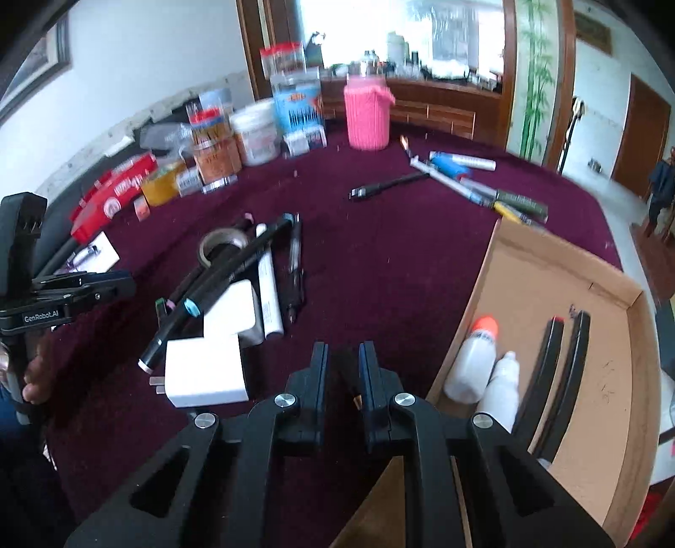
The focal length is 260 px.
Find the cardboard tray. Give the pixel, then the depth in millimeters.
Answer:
[544,270], 206 millimeters

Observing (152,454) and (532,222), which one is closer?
(152,454)

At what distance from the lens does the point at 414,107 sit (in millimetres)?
894

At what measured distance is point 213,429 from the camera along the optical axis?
61 millimetres

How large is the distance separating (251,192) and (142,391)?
313mm

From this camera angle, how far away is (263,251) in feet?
0.805

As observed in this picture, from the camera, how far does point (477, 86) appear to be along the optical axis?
711 millimetres

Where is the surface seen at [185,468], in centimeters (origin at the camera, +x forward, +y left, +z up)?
(4.5, 3.9, -4.7)

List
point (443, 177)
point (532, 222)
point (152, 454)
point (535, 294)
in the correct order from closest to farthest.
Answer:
point (152, 454)
point (535, 294)
point (532, 222)
point (443, 177)

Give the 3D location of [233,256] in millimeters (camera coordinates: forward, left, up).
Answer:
(221, 96, 26)

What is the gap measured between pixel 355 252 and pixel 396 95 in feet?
3.426

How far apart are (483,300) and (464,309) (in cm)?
2.0

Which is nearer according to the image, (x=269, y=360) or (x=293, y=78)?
(x=269, y=360)

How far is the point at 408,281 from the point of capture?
224 mm

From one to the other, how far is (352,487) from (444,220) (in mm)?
276

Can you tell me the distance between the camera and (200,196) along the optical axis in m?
0.389

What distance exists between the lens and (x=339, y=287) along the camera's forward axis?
0.227 m

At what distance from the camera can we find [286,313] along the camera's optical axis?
212 millimetres
